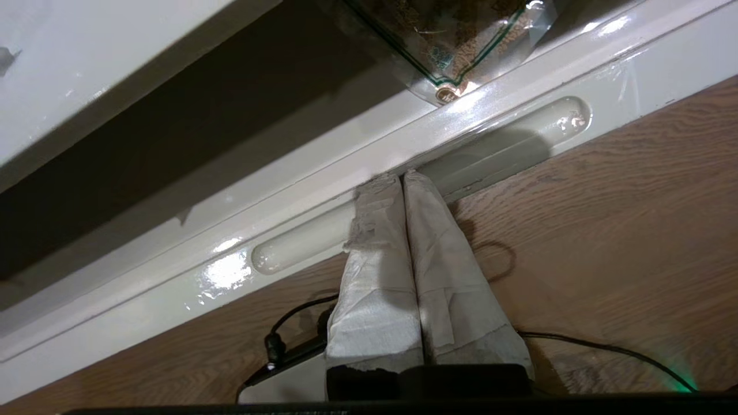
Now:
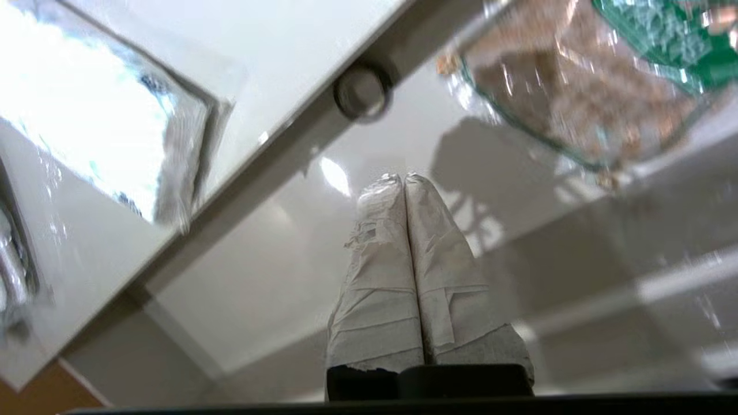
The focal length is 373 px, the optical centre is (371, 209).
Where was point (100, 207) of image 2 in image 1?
out of view
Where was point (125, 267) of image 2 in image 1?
out of view
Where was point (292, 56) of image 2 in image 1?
out of view
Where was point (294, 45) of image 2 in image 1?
out of view
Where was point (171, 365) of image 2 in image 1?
out of view
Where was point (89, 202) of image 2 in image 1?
out of view
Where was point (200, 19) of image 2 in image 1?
out of view
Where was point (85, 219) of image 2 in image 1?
out of view
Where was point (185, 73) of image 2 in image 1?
out of view
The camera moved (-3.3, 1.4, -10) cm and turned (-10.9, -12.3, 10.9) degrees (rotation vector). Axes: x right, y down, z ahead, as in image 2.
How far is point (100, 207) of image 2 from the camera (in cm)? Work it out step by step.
Match in image 1: out of view, so can't triangulate
Depth ≈ 31.5 cm
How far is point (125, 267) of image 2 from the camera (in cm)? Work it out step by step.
Match in image 1: out of view, so can't triangulate
Depth ≈ 34.2 cm
